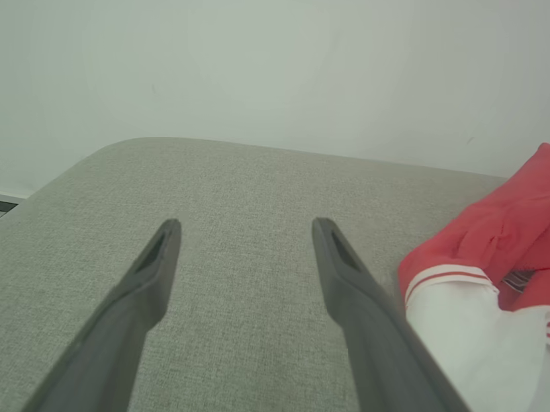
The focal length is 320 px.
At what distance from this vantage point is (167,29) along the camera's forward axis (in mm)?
554

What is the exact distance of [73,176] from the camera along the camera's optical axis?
0.363 meters

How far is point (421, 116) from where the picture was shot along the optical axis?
585 mm

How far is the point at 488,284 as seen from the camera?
19.2cm

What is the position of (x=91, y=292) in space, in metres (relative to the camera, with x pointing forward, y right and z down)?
(0.213, -0.130, 0.061)

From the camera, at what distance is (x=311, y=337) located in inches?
7.90

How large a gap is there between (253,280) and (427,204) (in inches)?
8.33

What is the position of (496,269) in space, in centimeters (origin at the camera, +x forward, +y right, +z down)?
(22.8, 15.0, 4.3)

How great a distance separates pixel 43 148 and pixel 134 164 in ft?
1.536

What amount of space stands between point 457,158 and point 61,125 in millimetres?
795

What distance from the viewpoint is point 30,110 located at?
644 mm

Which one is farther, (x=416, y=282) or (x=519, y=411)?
(x=416, y=282)

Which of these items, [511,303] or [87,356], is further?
[511,303]

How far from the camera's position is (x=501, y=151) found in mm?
599

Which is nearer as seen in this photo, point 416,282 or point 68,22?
point 416,282

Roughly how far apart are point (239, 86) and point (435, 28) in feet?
1.057

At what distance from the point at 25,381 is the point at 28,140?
0.711m

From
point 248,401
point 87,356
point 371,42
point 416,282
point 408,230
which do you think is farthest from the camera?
point 371,42

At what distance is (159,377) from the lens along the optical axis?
0.172 metres

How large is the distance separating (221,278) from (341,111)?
0.450 meters

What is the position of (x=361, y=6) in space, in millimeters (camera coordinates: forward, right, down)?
(517, 132, -307)

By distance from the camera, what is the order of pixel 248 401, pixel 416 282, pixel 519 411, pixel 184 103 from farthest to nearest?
1. pixel 184 103
2. pixel 416 282
3. pixel 248 401
4. pixel 519 411

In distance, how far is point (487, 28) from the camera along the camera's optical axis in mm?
515
